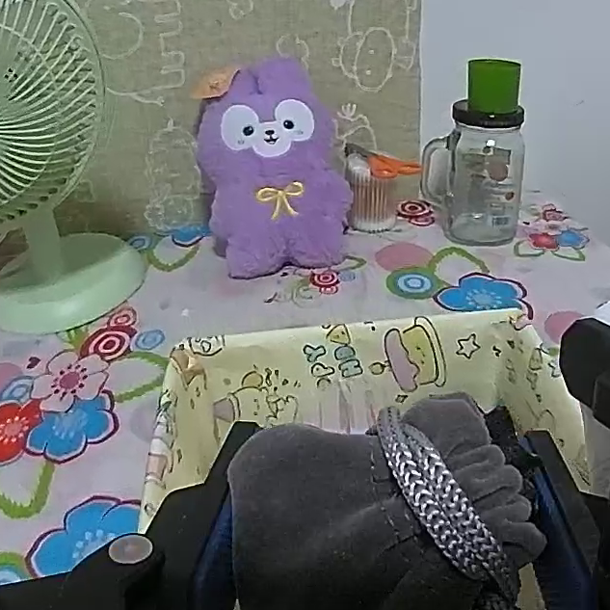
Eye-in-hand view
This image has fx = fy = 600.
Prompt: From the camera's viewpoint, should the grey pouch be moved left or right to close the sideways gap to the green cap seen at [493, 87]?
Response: right

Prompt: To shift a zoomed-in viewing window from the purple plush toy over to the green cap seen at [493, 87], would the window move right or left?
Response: right

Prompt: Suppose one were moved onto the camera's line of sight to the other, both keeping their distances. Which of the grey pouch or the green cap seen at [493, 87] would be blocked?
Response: the green cap

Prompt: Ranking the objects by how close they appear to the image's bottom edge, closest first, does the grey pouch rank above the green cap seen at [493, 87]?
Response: yes

